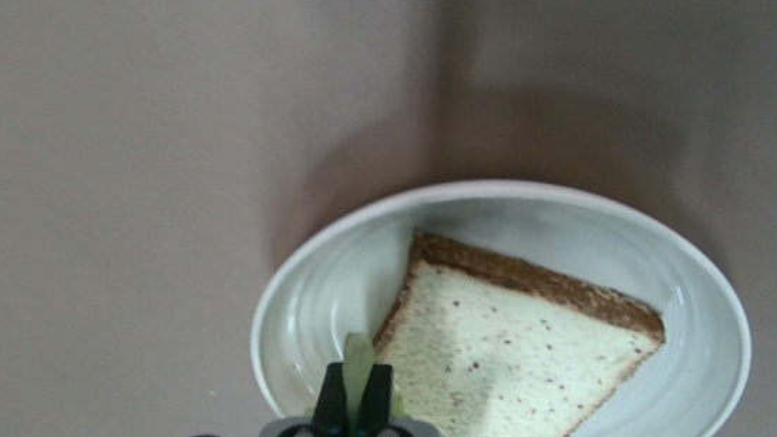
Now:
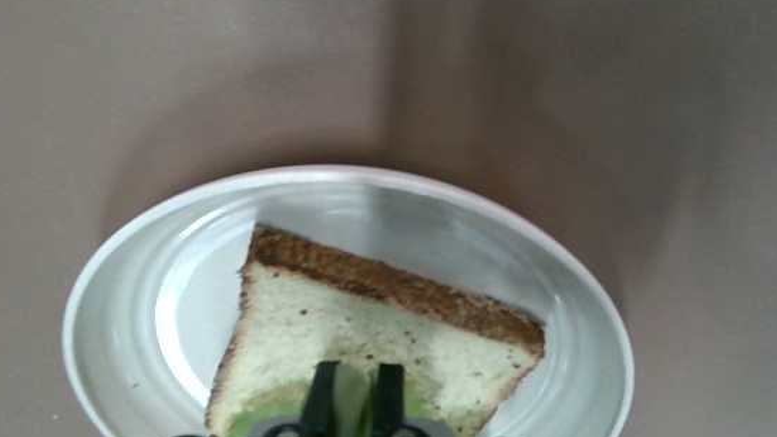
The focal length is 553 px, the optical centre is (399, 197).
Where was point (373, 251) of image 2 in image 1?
[517, 250]
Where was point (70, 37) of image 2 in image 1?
[277, 78]
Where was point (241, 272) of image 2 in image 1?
[407, 269]
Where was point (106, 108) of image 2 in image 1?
[297, 134]
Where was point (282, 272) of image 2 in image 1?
[443, 269]
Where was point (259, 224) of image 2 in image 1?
[419, 229]
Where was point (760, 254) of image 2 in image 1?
out of view
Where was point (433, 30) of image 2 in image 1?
[585, 66]
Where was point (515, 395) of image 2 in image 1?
[634, 376]
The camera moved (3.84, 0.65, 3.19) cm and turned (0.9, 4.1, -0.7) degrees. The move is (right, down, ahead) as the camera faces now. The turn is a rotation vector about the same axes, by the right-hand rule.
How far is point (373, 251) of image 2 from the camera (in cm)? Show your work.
Match in image 1: (517, 250)
Lens distortion: small
Without the rotation = (517, 250) rotated by (-0.9, -4.1, 0.7) degrees = (476, 259)
Disparity in x = 476 - 373 = 103 px
Pixels from centre = 476 - 399 = 77 px
Depth = (focal length · move right - pixels from centre · move ahead) / disparity = (553 · 3.84 - 77 · 3.19) / 103 = (2123.52 - 245.63) / 103 = 1877.89 / 103 = 18.2 cm
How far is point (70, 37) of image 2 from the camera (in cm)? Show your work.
Match in image 1: (277, 78)
Lens distortion: small
Without the rotation = (277, 78) rotated by (-0.9, -4.1, 0.7) degrees = (237, 83)
Disparity in x = 237 - 70 = 167 px
Pixels from centre = 237 - 399 = -162 px
Depth = (focal length · move right - pixels from centre · move ahead) / disparity = (553 · 3.84 - (-162) · 3.19) / 167 = (2123.52 - (-516.78)) / 167 = 2640.3 / 167 = 15.8 cm
